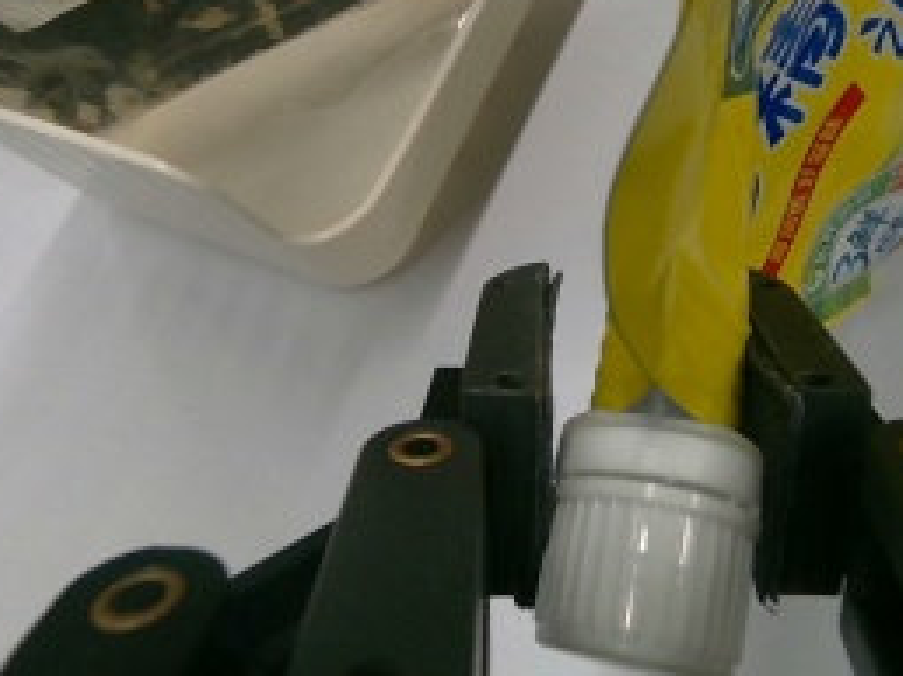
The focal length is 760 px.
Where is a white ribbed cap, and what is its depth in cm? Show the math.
Location: (649, 537)
Edges: (635, 662), (671, 420)
Size in the image = sqrt((671 - 635)**2 + (662 - 420)**2) = 245 px
Real size ~ 2.3 cm
Depth = focal length * real size / size in the image = 760 * 2.3 / 245 = 7.1 cm
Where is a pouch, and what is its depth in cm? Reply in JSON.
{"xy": [859, 89], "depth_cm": 12.5}
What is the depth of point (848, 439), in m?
0.07
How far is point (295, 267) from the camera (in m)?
0.23
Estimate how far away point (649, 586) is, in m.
0.07
